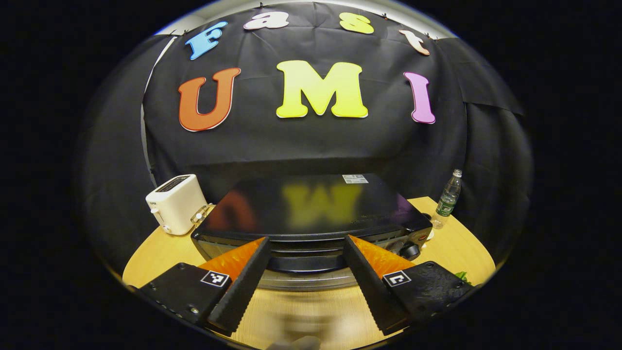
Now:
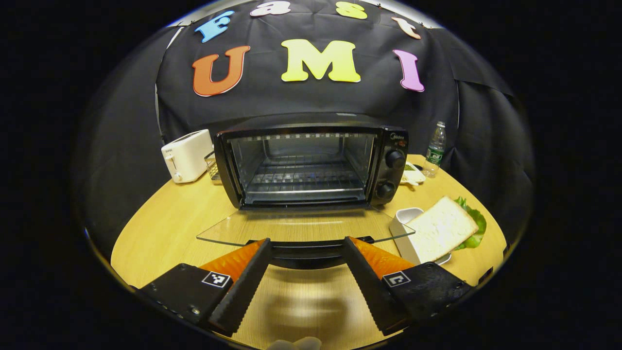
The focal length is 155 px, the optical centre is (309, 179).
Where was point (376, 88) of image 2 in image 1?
[385, 124]
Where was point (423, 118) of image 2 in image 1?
[432, 153]
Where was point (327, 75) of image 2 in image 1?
[330, 109]
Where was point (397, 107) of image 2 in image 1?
[406, 145]
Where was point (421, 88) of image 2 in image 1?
[432, 120]
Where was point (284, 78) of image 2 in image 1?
[279, 113]
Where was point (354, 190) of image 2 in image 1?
hidden
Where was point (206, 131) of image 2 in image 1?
[193, 177]
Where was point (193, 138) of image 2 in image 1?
[179, 187]
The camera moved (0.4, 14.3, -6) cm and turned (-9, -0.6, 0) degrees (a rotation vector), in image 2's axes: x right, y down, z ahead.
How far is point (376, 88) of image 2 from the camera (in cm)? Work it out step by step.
Same point in image 1: (385, 124)
Lens distortion: too large to triangulate
Depth by eye ≈ 55.6 cm
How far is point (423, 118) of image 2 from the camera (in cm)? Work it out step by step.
Same point in image 1: (432, 153)
Lens distortion: too large to triangulate
Depth by eye ≈ 63.0 cm
